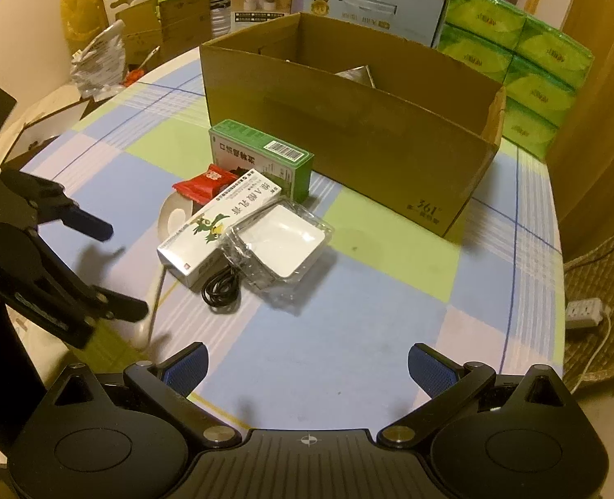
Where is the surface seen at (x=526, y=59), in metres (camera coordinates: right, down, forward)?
(0.363, -0.328, 0.337)

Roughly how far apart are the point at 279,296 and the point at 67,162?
386 mm

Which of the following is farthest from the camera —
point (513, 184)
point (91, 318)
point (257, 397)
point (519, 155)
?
point (519, 155)

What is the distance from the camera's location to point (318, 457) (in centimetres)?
4.8

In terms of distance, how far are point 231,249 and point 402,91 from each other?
36.3 cm

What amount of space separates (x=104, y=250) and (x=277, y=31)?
0.377 m

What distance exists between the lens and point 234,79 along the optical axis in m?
0.304

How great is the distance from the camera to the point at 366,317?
0.251 meters

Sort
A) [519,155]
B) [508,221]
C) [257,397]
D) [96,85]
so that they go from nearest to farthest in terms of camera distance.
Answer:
1. [257,397]
2. [508,221]
3. [519,155]
4. [96,85]

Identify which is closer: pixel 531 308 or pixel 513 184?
pixel 531 308

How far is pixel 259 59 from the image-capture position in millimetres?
266

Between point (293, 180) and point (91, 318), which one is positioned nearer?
point (91, 318)

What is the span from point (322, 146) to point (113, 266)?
0.807 ft

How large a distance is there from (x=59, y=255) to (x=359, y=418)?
337 mm

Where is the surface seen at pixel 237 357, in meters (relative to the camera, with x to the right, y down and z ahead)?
(-0.053, 0.082, 0.221)

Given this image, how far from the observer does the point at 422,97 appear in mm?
398

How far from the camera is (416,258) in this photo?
0.292 metres

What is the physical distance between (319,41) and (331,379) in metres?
0.481

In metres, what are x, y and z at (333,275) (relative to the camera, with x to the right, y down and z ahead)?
(0.023, 0.023, 0.272)

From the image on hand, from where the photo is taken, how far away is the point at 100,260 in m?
0.257

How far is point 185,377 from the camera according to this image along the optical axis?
9.9 centimetres

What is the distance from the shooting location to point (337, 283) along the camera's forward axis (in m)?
0.267
